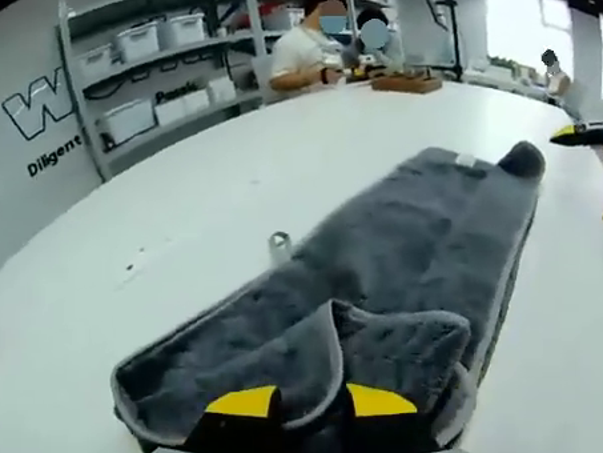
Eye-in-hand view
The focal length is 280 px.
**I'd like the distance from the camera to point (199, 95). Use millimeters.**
2126mm.

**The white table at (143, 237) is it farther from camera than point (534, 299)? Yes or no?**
Yes.

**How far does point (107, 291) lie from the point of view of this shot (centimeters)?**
28.2cm.

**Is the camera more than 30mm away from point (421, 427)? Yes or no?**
Yes.

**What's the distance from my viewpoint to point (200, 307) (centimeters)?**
23.7cm.

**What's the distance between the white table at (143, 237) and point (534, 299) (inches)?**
18.8in.

